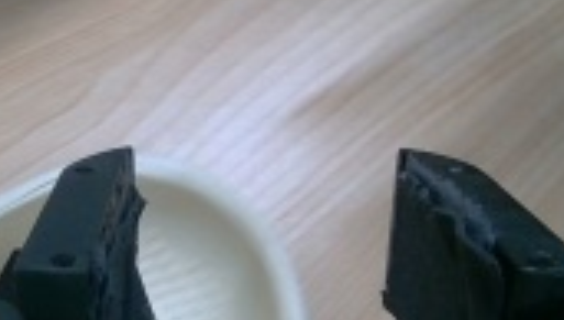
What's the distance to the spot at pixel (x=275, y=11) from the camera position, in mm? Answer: about 254 millimeters
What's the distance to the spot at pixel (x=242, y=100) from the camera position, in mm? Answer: about 232 millimeters
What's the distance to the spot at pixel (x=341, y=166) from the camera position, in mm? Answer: about 230 millimeters
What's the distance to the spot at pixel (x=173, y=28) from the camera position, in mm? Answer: about 240 millimeters
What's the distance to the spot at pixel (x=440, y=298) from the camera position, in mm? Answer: about 93 millimeters
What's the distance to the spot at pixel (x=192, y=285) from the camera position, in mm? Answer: about 199 millimeters
